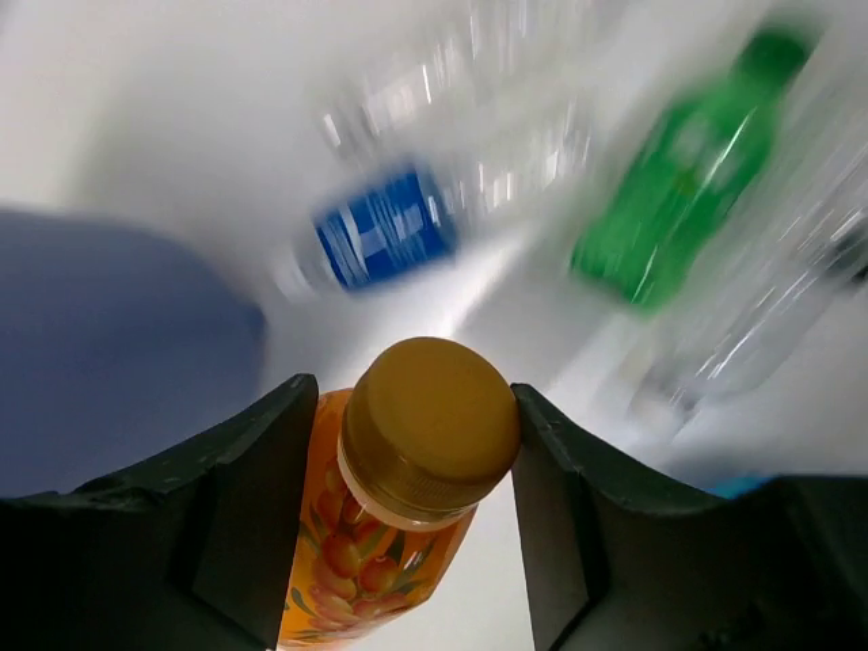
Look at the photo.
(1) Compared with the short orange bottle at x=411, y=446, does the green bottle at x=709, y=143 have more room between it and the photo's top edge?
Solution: no
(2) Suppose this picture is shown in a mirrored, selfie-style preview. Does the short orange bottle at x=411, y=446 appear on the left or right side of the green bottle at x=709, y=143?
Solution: right
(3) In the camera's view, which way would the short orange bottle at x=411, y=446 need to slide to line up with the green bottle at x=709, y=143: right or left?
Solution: right
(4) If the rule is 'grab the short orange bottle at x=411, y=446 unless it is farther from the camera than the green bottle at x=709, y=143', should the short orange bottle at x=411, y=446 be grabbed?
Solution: yes
